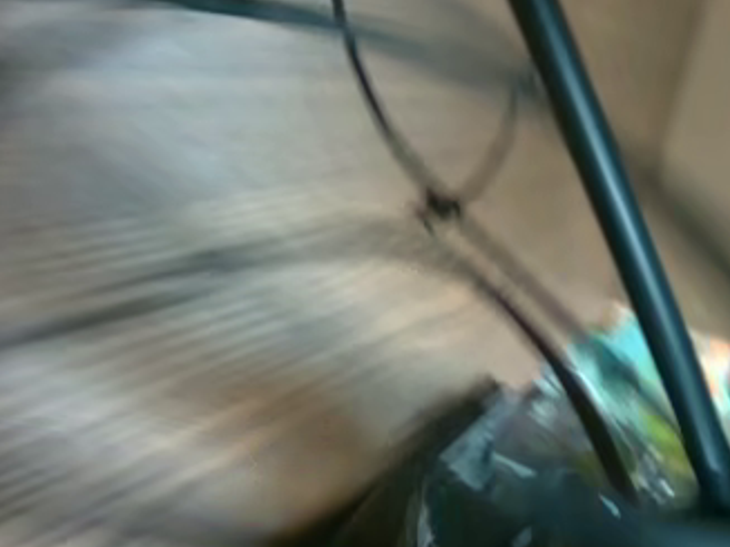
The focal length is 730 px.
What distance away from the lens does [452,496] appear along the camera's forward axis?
50.2cm

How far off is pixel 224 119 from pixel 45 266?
0.245 feet

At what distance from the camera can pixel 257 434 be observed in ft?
1.16

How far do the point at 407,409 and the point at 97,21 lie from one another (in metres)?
0.33

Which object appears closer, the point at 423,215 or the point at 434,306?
the point at 423,215

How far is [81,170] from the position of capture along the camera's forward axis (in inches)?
8.98

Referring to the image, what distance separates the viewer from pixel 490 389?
0.61 meters

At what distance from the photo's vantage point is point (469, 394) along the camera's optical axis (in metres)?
0.58

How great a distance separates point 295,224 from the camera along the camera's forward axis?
317 millimetres

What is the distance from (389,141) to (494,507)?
0.27 m

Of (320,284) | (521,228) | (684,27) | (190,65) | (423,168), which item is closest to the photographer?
(190,65)

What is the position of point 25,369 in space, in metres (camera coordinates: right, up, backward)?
(-0.100, -0.029, -0.240)

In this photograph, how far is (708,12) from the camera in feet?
2.49

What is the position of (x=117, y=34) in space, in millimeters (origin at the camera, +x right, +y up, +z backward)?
(-69, 68, -219)

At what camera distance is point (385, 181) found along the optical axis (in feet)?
1.18

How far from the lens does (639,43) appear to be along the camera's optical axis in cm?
60.0

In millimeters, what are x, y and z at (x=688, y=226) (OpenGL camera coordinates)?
(396, 57, -833)

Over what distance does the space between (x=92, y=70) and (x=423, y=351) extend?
0.30m

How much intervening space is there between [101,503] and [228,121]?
0.15 meters

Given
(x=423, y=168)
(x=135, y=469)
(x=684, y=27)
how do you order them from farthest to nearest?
(x=684, y=27) → (x=423, y=168) → (x=135, y=469)

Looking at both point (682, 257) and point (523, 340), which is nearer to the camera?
point (523, 340)

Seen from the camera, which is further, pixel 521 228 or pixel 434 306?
pixel 521 228
